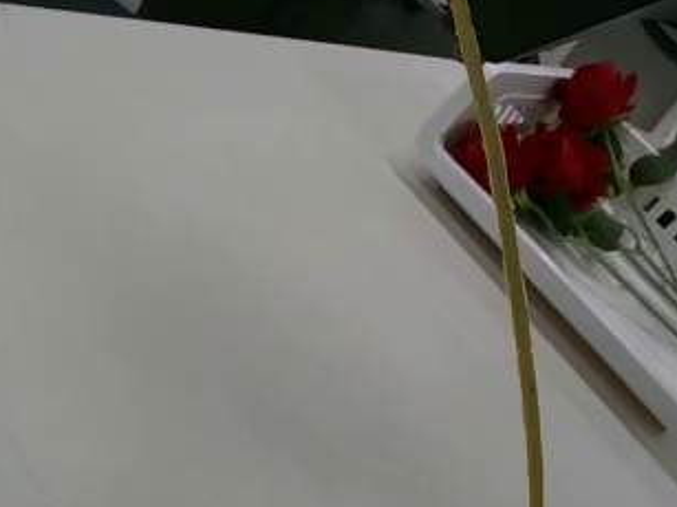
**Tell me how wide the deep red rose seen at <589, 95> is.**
Something like 8.1 centimeters.

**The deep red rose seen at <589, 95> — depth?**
Approximately 86.1 centimeters.

